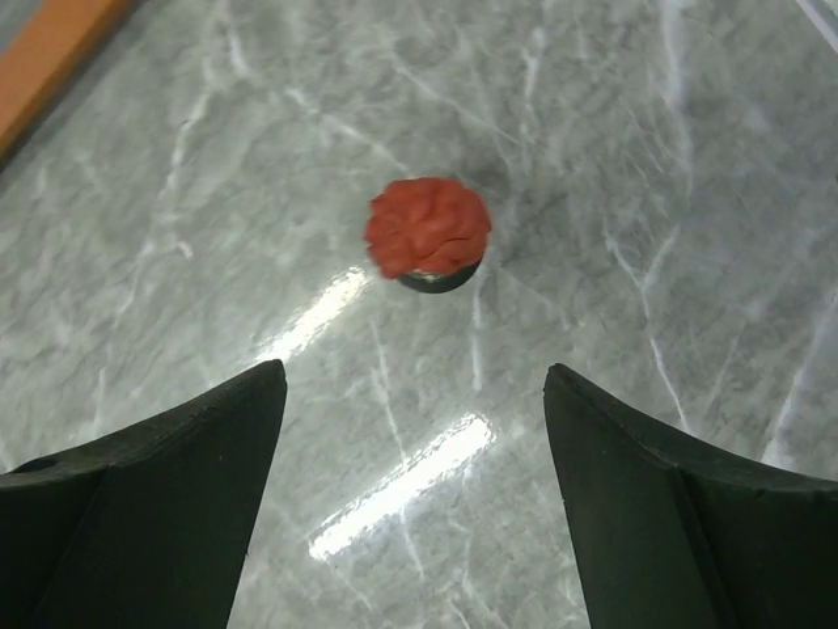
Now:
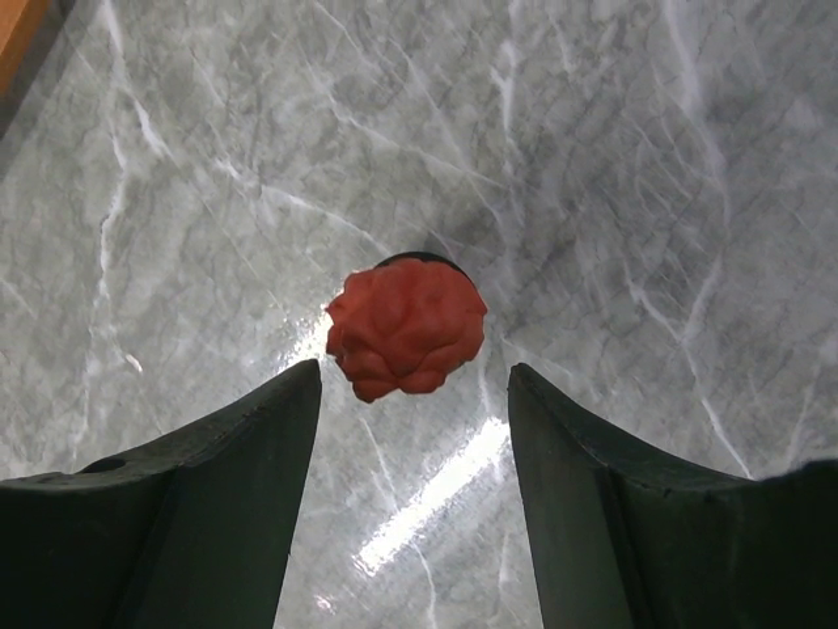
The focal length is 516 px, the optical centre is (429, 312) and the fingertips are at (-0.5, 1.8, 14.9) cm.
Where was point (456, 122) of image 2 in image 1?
[488, 86]
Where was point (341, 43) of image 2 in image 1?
[407, 9]
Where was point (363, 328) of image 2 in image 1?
[400, 215]
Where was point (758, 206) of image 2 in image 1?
[714, 187]
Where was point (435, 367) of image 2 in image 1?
[447, 256]
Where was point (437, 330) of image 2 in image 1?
[453, 227]
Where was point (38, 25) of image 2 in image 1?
out of view
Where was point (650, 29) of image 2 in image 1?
[649, 36]
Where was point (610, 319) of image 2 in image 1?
[587, 262]
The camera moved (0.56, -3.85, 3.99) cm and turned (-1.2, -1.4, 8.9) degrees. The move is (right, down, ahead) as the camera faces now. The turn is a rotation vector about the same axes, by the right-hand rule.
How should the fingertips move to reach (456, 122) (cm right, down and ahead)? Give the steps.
In image 1: (488, 86)
Lens distortion: small
Corrected for the turn = (488, 86) rotated by (1.2, 1.4, -8.9) degrees = (464, 65)
Shift in y = 65 − 122 = -57 px
Pixels from centre = 65 − 312 = -247 px
Depth = (focal length × move down − pixels from centre × move ahead) ÷ shift = (516 × (-3.85) − (-247) × 3.99) ÷ (-57) = (-1986.6 − (-985.53)) ÷ (-57) = -1001.07 ÷ (-57) = 17.6 cm
Right of the camera = (x − centre x) × depth ÷ focal length = (456 − 429) × 17.6 ÷ 516 = 0.9 cm
Down from the camera = (y − centre y) × depth ÷ focal length = (122 − 312) × 17.6 ÷ 516 = -6.5 cm
From the fingertips = (right, down, depth) − fingertips = (0.9, -6.5, 17.6) − (-0.5, 1.8, 14.9) = (1.4, -8.3, 2.7) cm
Is that point where the fingertips would close? no
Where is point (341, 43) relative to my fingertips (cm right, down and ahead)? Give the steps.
In image 1: (407, 9)
Lens distortion: small
Corrected for the turn = (407, 9) rotated by (1.2, 1.4, -8.9) degrees = (371, 1)
Shift in y = 1 − 43 = -42 px
Pixels from centre = 1 − 312 = -311 px
Depth = (focal length × move down − pixels from centre × move ahead) ÷ shift = (516 × (-3.85) − (-311) × 3.99) ÷ (-42) = (-1986.6 − (-1240.89)) ÷ (-42) = -745.71 ÷ (-42) = 17.8 cm
Right of the camera = (x − centre x) × depth ÷ focal length = (341 − 429) × 17.8 ÷ 516 = -3.0 cm
Down from the camera = (y − centre y) × depth ÷ focal length = (43 − 312) × 17.8 ÷ 516 = -9.3 cm
From the fingertips = (right, down, depth) − fingertips = (-3.0, -9.3, 17.8) − (-0.5, 1.8, 14.9) = (-2.5, -11.1, 2.9) cm
Is that point where the fingertips would close? no
